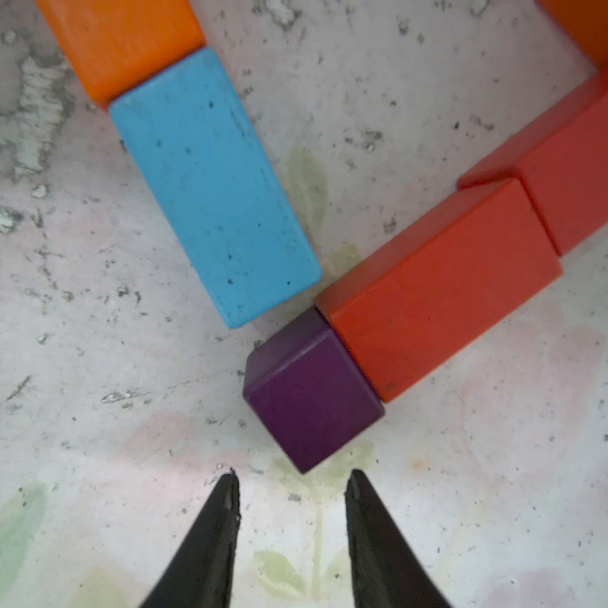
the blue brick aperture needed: 28 mm
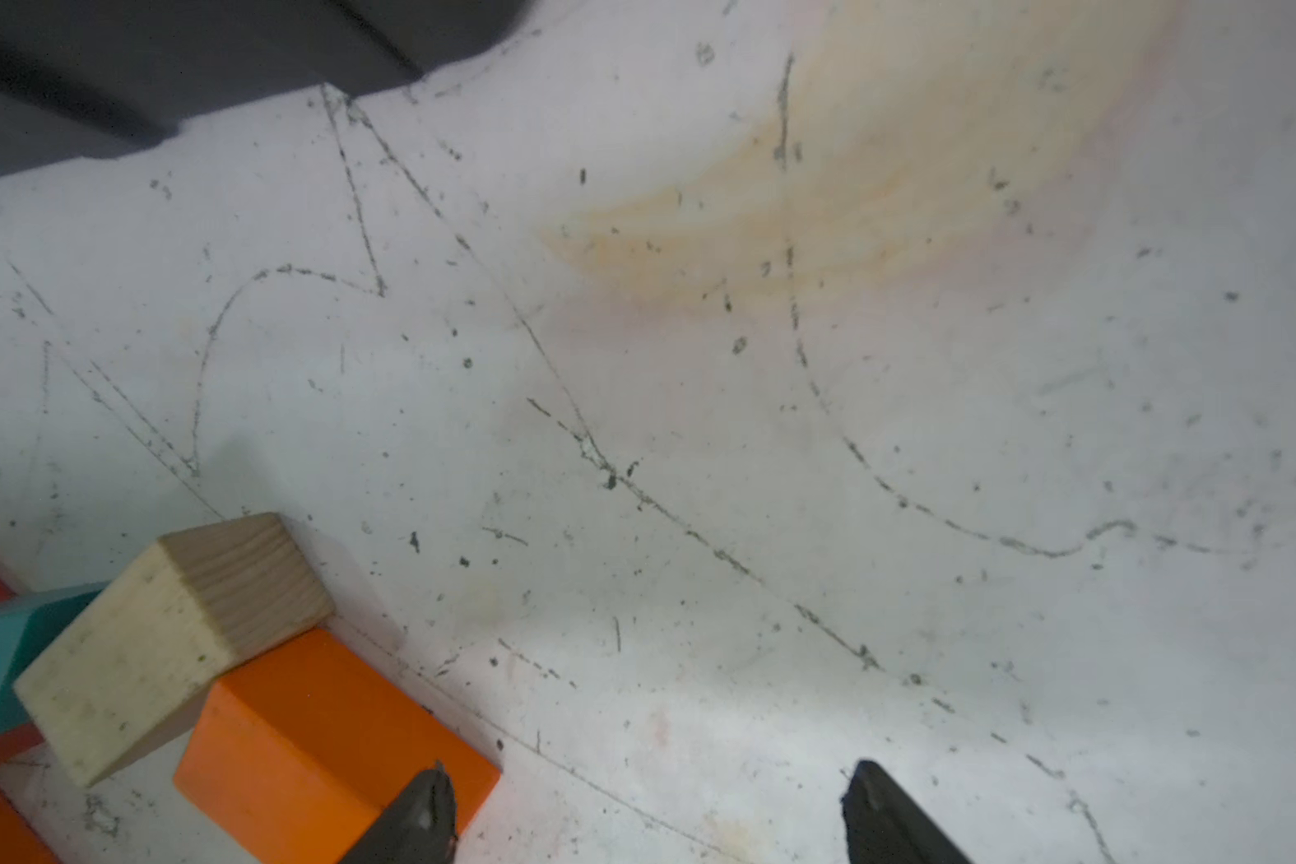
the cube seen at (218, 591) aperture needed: 29 mm
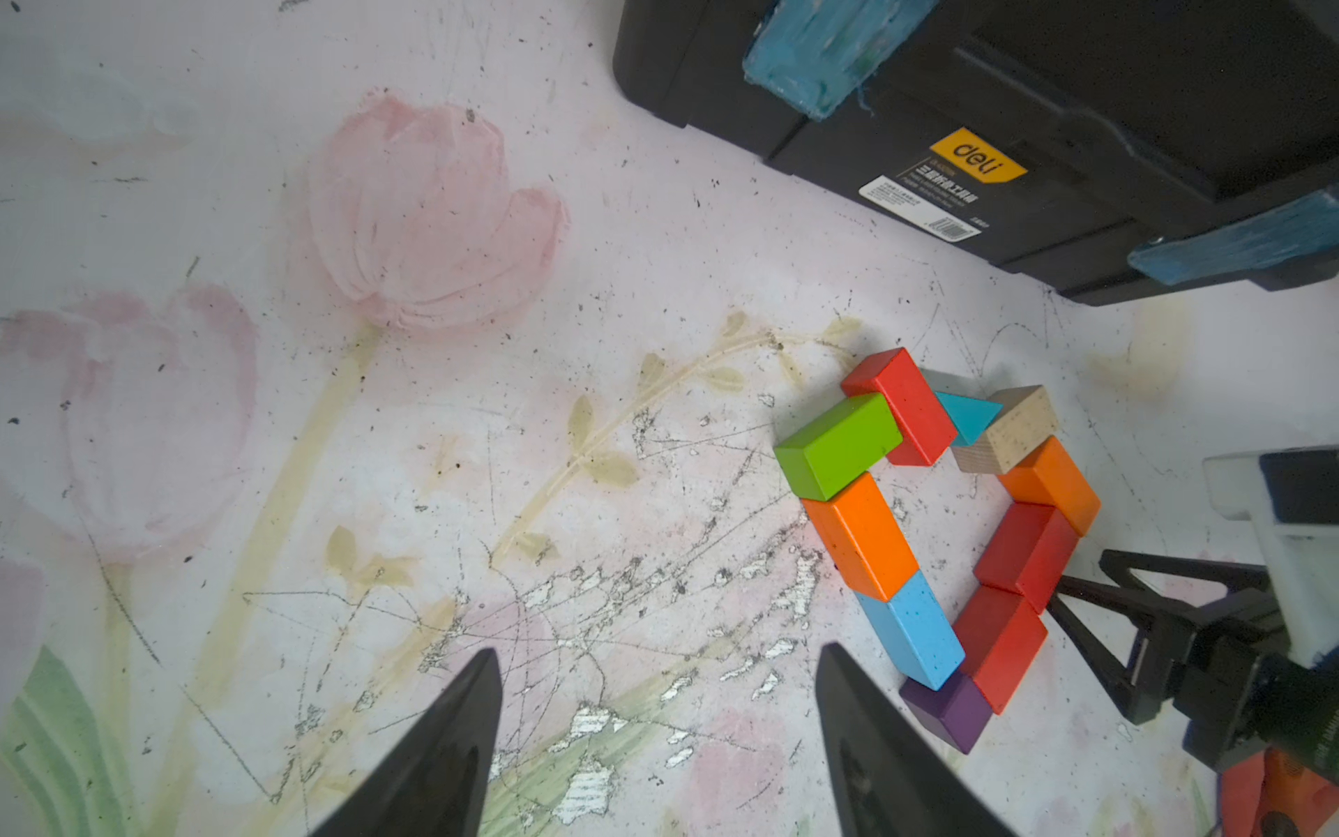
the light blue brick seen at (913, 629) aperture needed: 37 mm
